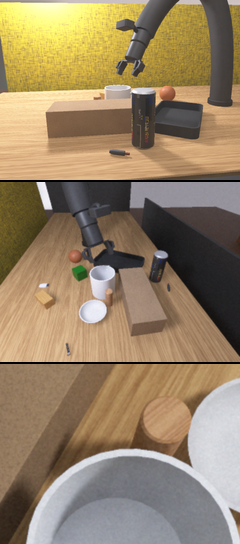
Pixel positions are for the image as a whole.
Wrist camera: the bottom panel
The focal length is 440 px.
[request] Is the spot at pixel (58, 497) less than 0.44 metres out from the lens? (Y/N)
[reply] Y
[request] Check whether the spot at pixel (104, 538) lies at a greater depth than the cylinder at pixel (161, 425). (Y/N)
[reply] Y
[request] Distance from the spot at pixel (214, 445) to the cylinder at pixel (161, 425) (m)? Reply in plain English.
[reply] About 0.080 metres apart.
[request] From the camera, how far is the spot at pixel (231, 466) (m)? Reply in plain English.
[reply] It's roughly 0.293 metres from the lens.
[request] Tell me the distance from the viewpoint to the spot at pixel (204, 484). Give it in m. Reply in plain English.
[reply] It's about 0.195 metres away.
